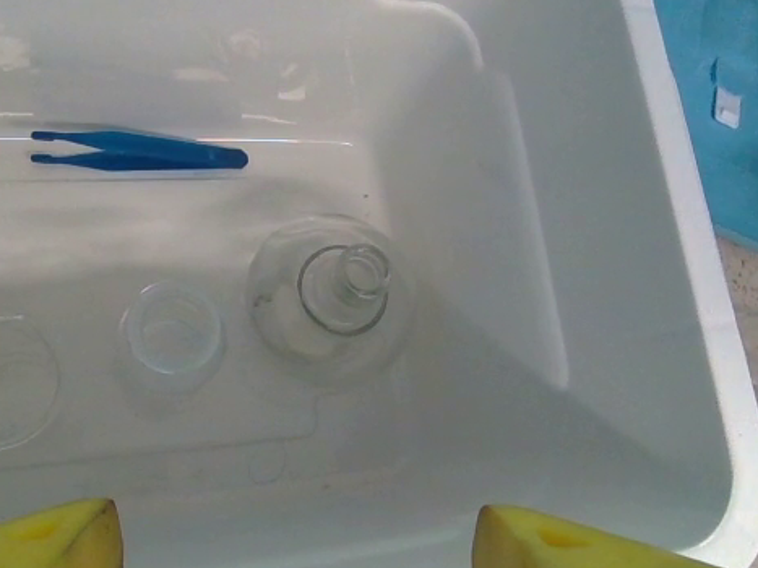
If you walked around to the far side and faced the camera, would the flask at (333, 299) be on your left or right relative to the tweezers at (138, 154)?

Left.

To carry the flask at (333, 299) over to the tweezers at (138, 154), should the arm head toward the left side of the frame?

Yes.

